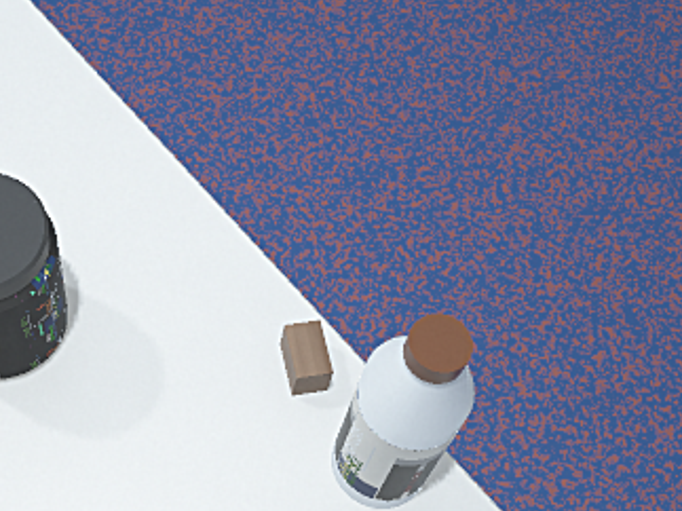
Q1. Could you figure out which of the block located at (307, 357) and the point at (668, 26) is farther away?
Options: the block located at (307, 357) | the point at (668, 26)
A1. the point at (668, 26)

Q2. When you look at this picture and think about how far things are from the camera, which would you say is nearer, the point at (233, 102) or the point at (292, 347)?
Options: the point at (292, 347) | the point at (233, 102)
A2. the point at (292, 347)

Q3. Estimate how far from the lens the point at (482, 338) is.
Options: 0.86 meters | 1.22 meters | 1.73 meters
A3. 1.73 meters

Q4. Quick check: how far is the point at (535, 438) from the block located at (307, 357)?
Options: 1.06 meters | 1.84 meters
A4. 1.06 meters

